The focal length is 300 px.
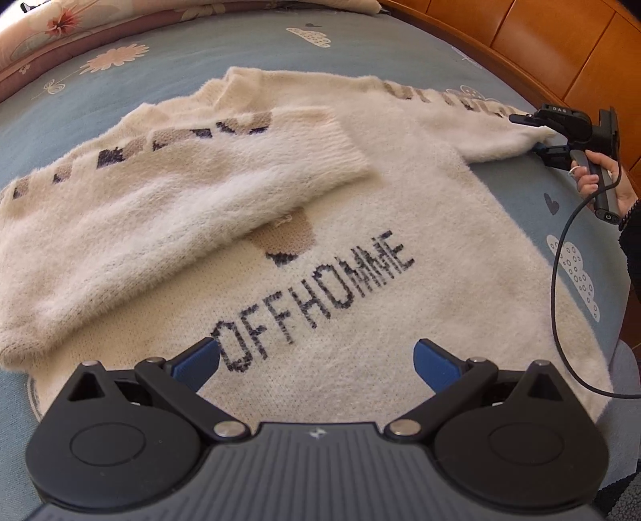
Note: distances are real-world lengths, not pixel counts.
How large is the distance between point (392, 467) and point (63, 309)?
0.194 meters

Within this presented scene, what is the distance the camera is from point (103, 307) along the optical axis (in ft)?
0.485

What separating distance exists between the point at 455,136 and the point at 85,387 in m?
0.400

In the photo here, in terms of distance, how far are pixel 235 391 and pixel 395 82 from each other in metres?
0.473

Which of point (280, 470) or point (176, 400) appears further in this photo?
point (176, 400)

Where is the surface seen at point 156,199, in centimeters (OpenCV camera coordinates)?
(-12.3, -5.4, 20.0)

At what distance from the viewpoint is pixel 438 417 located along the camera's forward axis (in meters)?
0.063

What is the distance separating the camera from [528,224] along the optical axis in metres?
0.288

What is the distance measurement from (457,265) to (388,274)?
63 mm

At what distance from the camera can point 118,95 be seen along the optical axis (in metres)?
0.289

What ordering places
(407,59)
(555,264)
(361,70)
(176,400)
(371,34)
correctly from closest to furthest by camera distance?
(176,400), (555,264), (361,70), (407,59), (371,34)

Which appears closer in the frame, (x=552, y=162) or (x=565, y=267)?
(x=565, y=267)

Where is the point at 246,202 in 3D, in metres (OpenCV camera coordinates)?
(-0.050, -0.048, 0.203)

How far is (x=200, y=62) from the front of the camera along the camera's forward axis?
35.1 centimetres

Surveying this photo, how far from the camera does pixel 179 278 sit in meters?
0.181

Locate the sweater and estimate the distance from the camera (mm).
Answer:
(321,241), 213 mm

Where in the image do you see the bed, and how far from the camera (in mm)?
(200,52), 374 mm

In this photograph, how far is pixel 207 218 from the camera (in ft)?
0.621

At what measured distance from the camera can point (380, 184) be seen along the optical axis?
0.250 meters
